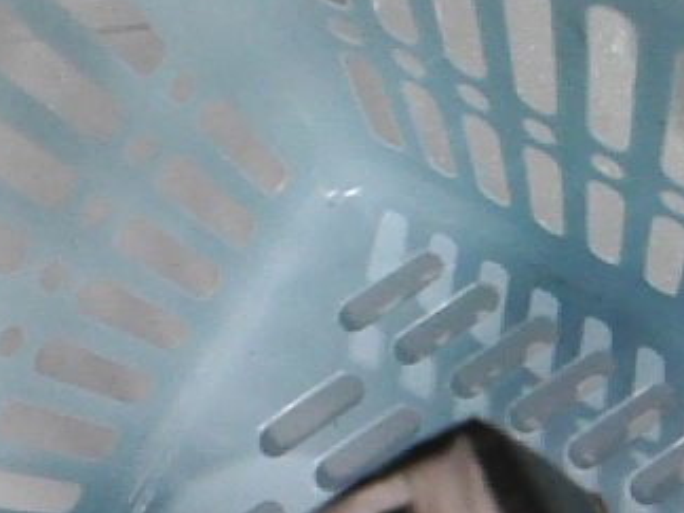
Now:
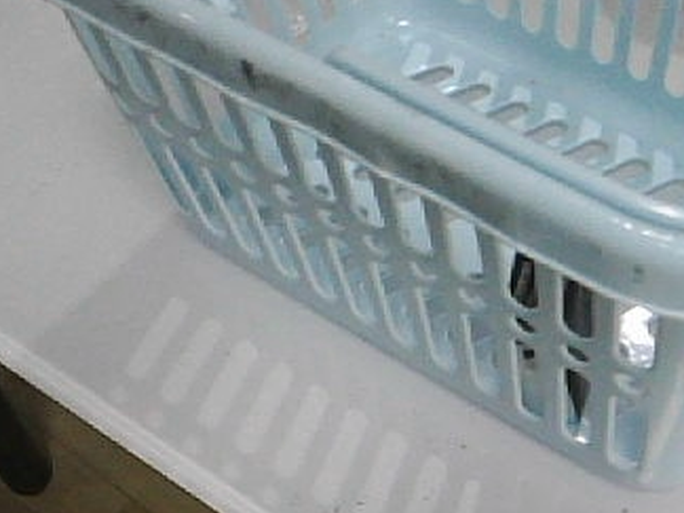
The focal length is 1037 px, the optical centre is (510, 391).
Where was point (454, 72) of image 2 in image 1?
[445, 268]
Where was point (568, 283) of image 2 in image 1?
out of view
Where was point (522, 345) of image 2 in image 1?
out of view
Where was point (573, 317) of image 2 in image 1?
out of view
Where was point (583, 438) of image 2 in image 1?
out of view
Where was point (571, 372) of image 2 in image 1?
out of view
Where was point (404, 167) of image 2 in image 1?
out of view
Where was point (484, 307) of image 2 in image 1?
out of view
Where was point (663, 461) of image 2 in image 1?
out of view
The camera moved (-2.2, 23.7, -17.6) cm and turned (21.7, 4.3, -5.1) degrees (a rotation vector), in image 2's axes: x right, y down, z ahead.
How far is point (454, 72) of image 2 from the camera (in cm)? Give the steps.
In image 1: (445, 268)
Lens distortion: small
With the camera's turn undone = (445, 268) rotated by (-21.7, -4.3, 5.1) degrees = (356, 659)
Disparity in y = 659 - 72 = 587 px
Pixels from centre = 659 - 391 = 268 px
Depth = (focal length * move down - pixels from centre * move ahead) / disparity = (1037 * 23.7 - 268 * (-17.6)) / 587 = (24576.9 - (-4716.8)) / 587 = 29293.7 / 587 = 49.9 cm
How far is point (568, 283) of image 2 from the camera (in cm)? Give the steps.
In image 1: out of view, so can't triangulate
Depth by eye ~ 29.5 cm
